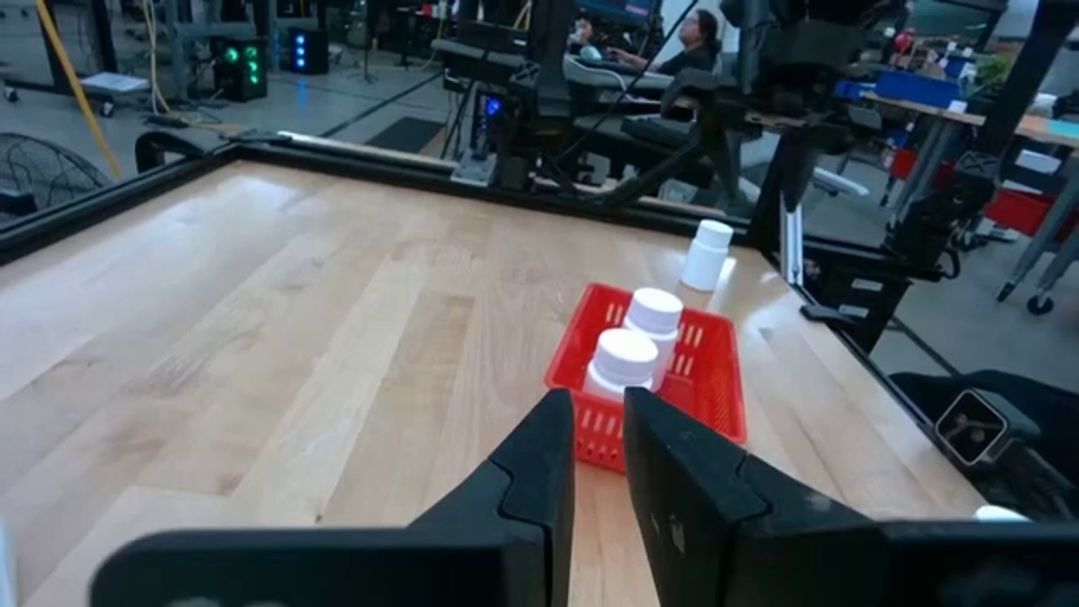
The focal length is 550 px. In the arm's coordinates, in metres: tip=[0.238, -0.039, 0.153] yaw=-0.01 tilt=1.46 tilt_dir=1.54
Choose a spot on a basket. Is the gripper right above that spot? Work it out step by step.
Basket: at (702, 385)
Where the gripper would land: below the image
Gap right in the image: about 0.134 m
Gap up in the image: about 0.242 m
Image right, in the arm's axes = (cos(yaw), sin(yaw)) = (cos(-0.01), sin(-0.01)) = (1.000, -0.010)
Image up, in the arm's axes = (-sin(yaw), cos(yaw)) = (0.010, 1.000)
Move = gap right * image right + gap up * image up = 0.134 * (1.000, -0.010) + 0.242 * (0.010, 1.000) = (0.136, 0.241) m
New position = tip + move = (0.238, -0.039) + (0.136, 0.241) = (0.374, 0.202) m
Distance to move = sqrt(0.136^2 + 0.241^2) = 0.277 m
Lined up (within 0.02 m)? 0.277 >= 0.02, so no
